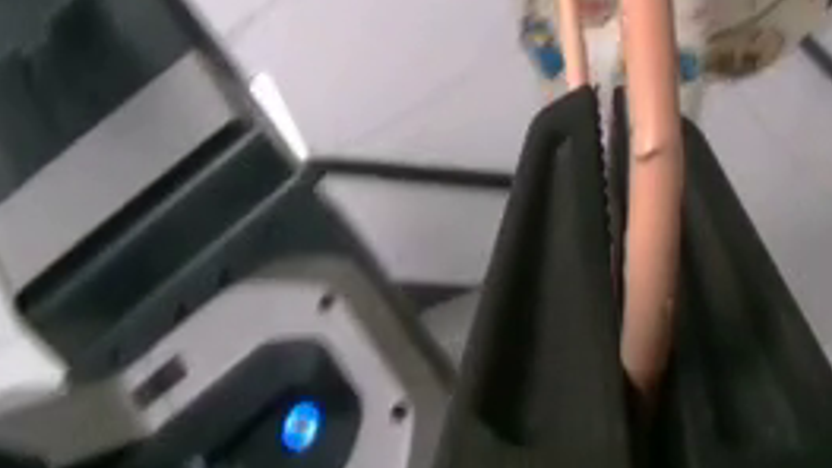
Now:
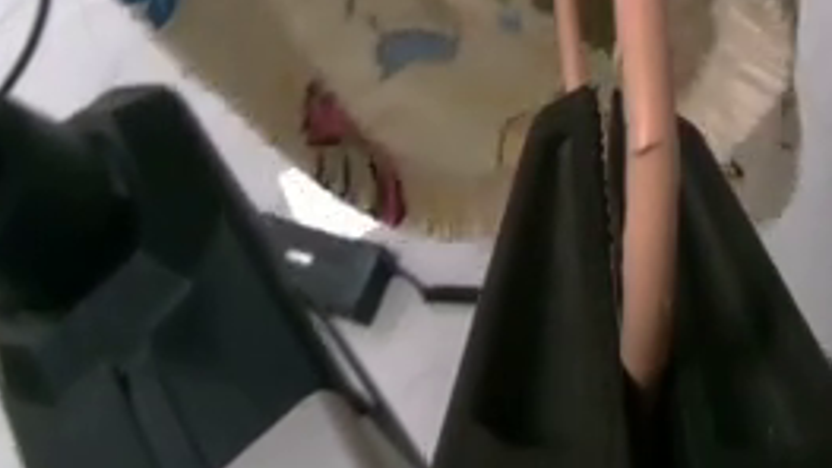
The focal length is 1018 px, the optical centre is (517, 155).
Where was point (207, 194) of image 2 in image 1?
out of view
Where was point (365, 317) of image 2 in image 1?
hidden
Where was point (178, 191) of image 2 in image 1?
out of view
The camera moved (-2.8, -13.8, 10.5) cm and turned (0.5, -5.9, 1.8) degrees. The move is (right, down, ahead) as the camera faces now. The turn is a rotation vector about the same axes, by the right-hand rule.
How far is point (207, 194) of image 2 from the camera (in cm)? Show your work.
Match in image 1: out of view, so can't triangulate
Depth: about 48.1 cm
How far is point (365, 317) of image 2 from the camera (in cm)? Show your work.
Match in image 1: hidden, so can't triangulate
Depth: about 124.7 cm
